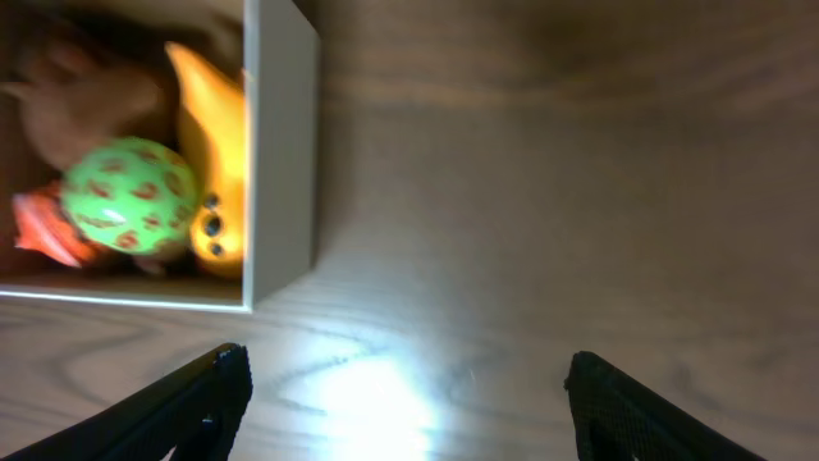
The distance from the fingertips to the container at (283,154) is 193 mm.
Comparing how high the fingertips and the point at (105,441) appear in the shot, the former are higher.
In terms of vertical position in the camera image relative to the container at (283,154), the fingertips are further down.
